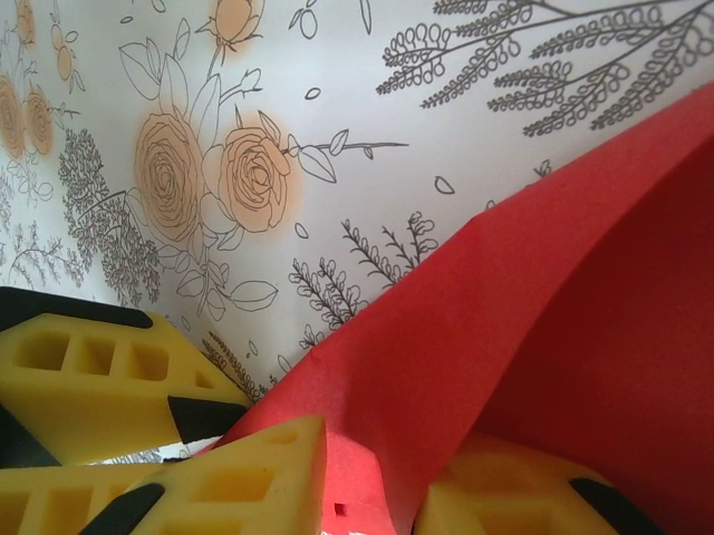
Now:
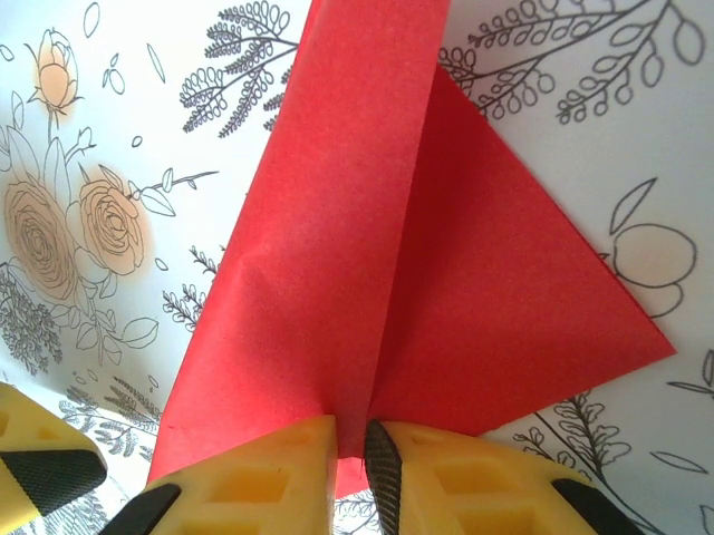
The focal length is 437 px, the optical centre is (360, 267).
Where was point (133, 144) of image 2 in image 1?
[307, 95]
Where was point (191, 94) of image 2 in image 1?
[400, 51]
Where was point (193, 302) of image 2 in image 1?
[328, 279]
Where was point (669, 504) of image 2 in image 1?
out of view
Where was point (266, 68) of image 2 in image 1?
[513, 36]
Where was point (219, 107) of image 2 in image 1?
[432, 72]
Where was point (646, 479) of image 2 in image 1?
out of view
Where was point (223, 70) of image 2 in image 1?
[453, 31]
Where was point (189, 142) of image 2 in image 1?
[379, 105]
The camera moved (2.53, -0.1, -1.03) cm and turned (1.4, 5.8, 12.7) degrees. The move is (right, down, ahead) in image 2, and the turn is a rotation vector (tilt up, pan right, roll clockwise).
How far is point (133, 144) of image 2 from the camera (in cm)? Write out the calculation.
In image 1: (307, 95)
Lens distortion: small
With the camera's turn undone = (307, 95) rotated by (-1.4, -5.8, -12.7) degrees = (226, 124)
Parallax in x = 226 − 133 = 93 px
Pixels from centre = 226 − 360 = -134 px
Depth = (focal length × move right − pixels from centre × move ahead) ÷ parallax = (437 × 2.53 − (-134) × (-1.03)) ÷ 93 = (1105.61 − 138.02) ÷ 93 = 967.59 ÷ 93 = 10.4 cm
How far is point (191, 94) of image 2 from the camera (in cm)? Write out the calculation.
In image 1: (400, 51)
Lens distortion: small
With the camera's turn undone = (400, 51) rotated by (-1.4, -5.8, -12.7) degrees = (309, 65)
Parallax in x = 309 − 191 = 118 px
Pixels from centre = 309 − 360 = -51 px
Depth = (focal length × move right − pixels from centre × move ahead) ÷ parallax = (437 × 2.53 − (-51) × (-1.03)) ÷ 118 = (1105.61 − 52.53) ÷ 118 = 1053.08 ÷ 118 = 8.9 cm
